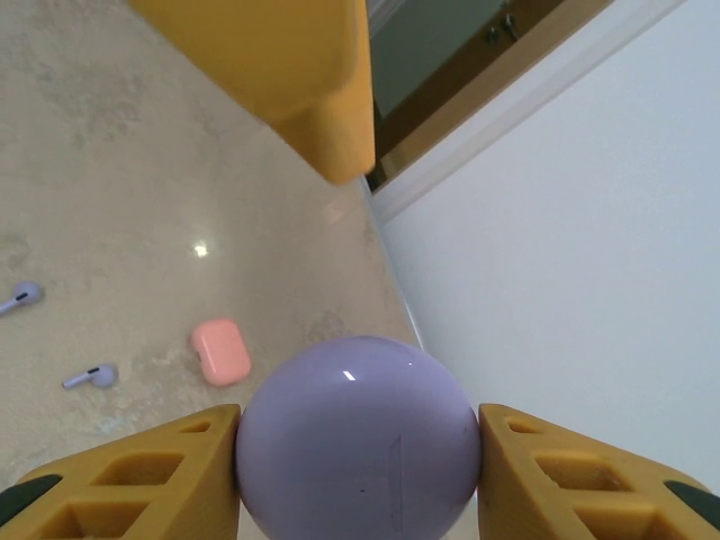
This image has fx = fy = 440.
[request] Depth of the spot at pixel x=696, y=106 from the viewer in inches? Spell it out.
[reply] twenty inches
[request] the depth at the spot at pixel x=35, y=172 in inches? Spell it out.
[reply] fifteen inches
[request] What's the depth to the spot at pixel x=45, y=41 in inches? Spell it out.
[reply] seventeen inches
